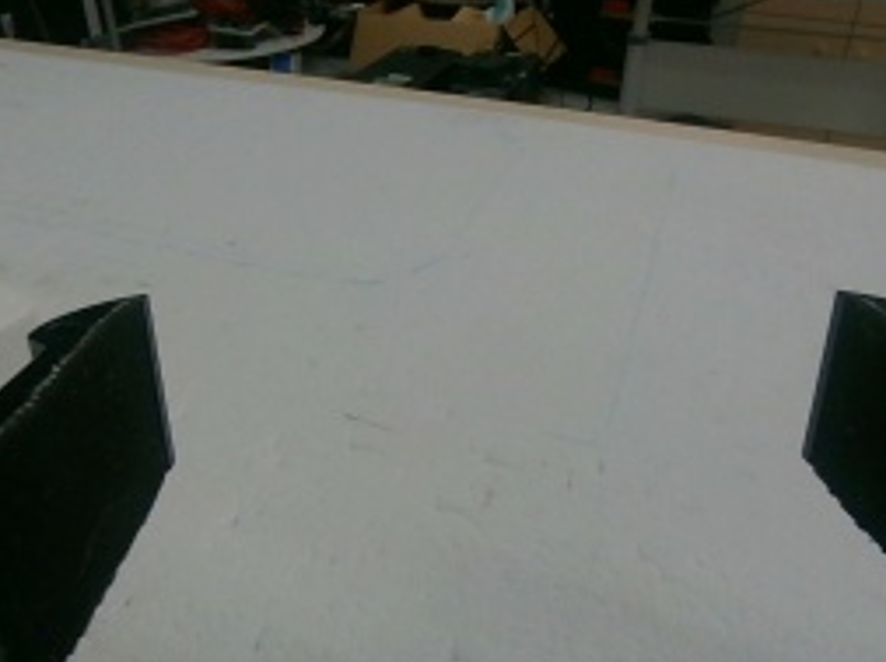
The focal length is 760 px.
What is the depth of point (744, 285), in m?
0.264
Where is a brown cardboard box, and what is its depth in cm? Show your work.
Position in the image: (404, 22)
Edge pixels: (354, 33), (546, 26)
Size in pixels = √((546 - 354)² + (33 - 26)²) = 192 px
Physical size ≈ 64.3 cm
Depth = focal length × physical size / size in pixels = 760 × 64.3 / 192 = 254.5 cm
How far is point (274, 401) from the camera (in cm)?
20.7
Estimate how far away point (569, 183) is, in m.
0.336
